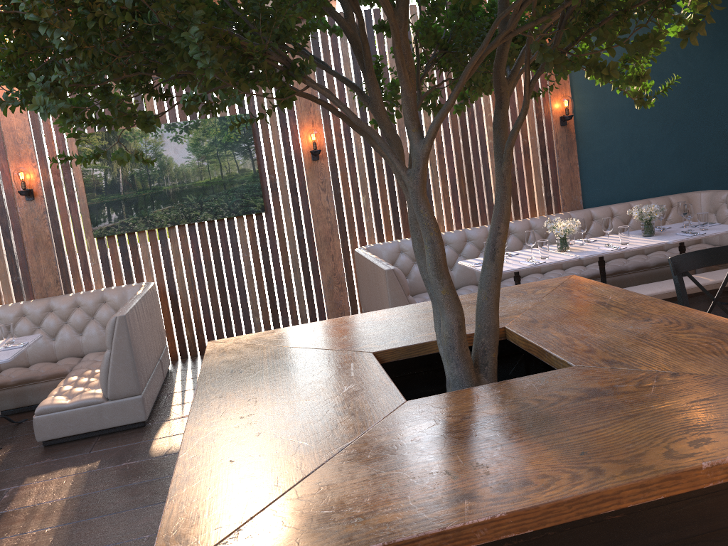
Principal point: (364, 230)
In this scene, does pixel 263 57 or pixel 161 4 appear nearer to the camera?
pixel 161 4

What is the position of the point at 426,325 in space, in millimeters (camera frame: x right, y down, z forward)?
(254, 384, 2535)

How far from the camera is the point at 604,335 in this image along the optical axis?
210cm

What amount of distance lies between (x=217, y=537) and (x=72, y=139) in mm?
5589

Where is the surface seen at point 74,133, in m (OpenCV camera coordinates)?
(-1.10, -0.37, 2.39)

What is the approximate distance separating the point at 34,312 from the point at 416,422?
208 inches

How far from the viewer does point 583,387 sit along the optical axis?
170cm

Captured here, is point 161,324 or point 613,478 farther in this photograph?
point 161,324

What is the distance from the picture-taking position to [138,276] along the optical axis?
244 inches

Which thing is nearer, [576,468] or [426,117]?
[576,468]

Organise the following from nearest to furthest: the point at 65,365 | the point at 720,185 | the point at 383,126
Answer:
the point at 383,126
the point at 65,365
the point at 720,185

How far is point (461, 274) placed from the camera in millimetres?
6459

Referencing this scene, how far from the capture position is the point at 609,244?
18.2 ft

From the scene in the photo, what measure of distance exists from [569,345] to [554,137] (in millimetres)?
5221

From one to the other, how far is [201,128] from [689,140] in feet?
17.8

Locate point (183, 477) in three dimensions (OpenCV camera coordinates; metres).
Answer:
(-0.43, 0.59, 1.50)

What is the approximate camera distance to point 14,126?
5.90 m

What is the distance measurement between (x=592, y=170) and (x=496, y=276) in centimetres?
550

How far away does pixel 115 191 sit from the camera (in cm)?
604

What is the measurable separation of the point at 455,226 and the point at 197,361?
3.00 meters

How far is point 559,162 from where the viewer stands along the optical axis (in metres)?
6.90

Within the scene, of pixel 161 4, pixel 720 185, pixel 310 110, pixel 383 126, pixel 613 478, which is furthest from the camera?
pixel 720 185

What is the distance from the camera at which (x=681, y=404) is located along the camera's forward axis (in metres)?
1.51
